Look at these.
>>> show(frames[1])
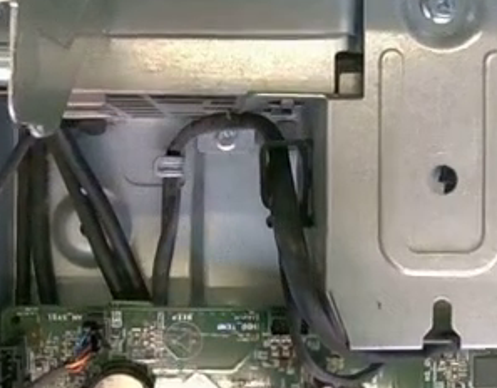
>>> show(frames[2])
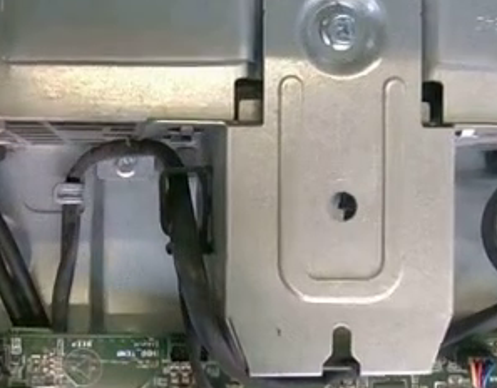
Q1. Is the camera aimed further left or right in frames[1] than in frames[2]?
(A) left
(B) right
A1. A

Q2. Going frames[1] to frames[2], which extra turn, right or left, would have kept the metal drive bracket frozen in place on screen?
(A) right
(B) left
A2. B

